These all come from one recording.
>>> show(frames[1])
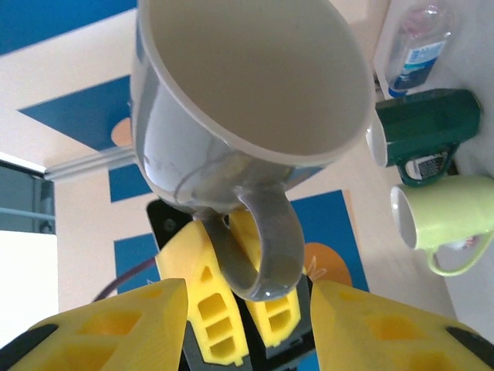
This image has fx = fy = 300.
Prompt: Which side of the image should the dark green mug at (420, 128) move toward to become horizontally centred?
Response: Left

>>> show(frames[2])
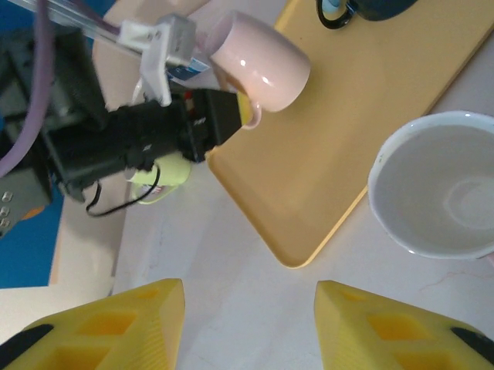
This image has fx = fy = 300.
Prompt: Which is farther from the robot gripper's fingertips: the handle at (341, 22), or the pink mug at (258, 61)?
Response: The handle

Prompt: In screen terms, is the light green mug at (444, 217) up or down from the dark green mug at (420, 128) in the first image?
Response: Down

